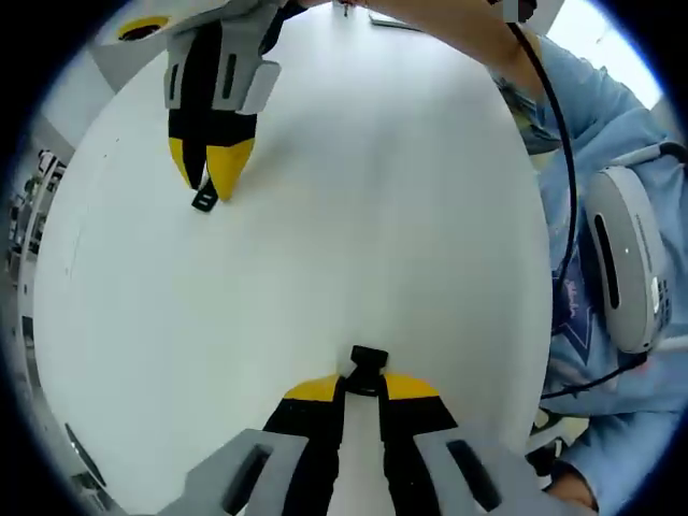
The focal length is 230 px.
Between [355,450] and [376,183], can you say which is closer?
[355,450]

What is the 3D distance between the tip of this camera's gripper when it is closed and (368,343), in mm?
13

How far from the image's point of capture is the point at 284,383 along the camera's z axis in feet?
0.391

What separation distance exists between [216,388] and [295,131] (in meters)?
0.200

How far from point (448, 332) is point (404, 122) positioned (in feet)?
0.563

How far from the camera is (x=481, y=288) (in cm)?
13.6

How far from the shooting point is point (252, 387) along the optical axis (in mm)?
117

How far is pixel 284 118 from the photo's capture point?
161 mm

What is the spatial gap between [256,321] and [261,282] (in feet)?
0.081

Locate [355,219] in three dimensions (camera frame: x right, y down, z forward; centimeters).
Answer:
(0.0, -3.1, 14.2)

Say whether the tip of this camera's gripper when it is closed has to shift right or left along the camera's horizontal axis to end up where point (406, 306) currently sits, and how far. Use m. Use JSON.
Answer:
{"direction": "right", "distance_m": 0.034}

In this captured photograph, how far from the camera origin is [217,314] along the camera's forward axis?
0.412 feet

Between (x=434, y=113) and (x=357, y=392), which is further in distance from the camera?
(x=434, y=113)

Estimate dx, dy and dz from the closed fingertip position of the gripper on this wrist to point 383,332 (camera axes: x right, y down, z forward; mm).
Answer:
(19, -14, 4)

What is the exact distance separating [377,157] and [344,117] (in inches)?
2.11

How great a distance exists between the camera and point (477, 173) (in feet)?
0.514

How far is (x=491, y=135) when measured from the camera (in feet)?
0.558

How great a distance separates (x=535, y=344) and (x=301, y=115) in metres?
0.271

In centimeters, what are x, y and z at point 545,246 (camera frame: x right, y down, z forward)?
(16.7, -2.0, 14.7)

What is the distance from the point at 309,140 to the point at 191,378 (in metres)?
0.198

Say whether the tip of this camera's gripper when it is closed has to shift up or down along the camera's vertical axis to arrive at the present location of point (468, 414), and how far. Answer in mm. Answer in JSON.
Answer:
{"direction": "down", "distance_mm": 48}

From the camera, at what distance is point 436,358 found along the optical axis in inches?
4.96

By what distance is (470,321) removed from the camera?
0.431 ft

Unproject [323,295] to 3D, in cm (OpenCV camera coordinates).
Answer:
(-1.8, 1.5, 13.2)

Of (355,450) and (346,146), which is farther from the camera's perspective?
(346,146)
